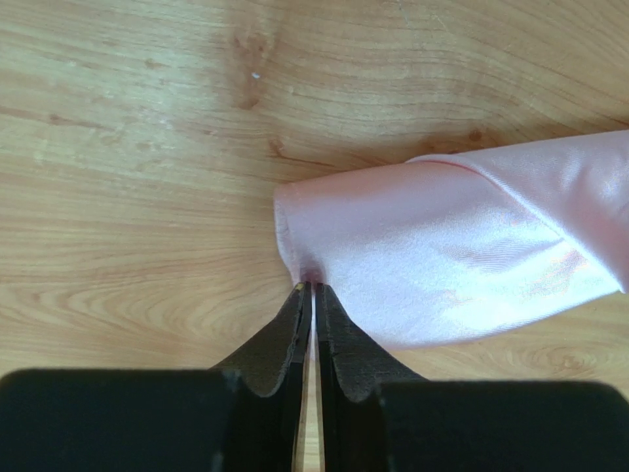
What's the camera's distance to pixel x=396, y=337? [cm]
=> Its depth is about 18.8 cm.
At what distance from the camera does pixel x=601, y=90 appear? [cm]
=> It's 16.5 cm away.
Tell me how far into the scene pixel x=142, y=86 sits, measured from the camera. [cm]
=> Depth: 14.4 cm.
Can you tell how far pixel x=333, y=22 is from the camera? [cm]
=> 14.1 cm, roughly.
